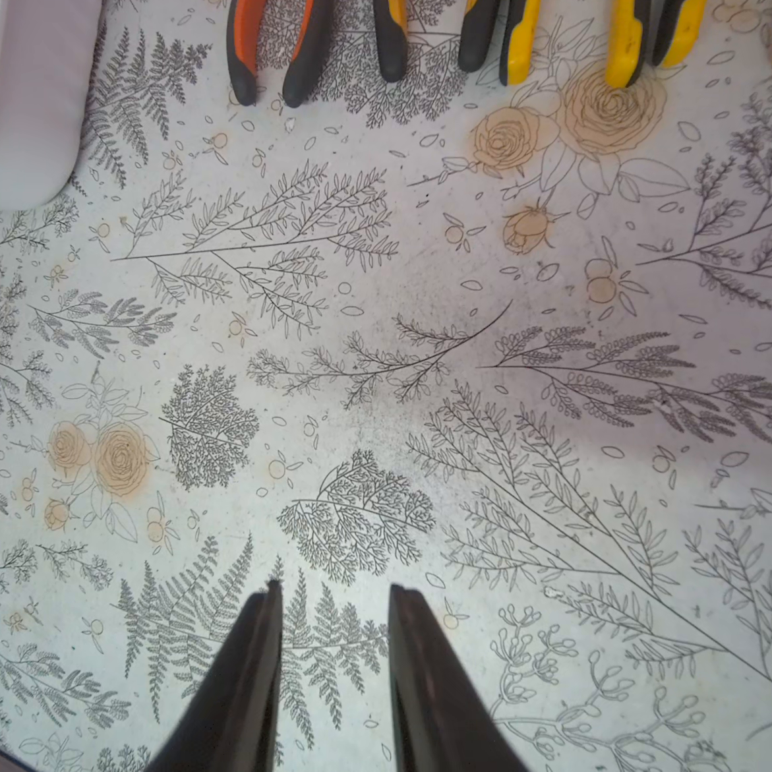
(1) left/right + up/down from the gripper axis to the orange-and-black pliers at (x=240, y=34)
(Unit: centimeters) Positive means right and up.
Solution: [-4.8, 12.9]
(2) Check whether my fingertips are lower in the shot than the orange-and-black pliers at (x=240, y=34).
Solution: yes
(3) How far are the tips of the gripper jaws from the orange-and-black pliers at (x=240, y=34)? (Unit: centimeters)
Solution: 25.1
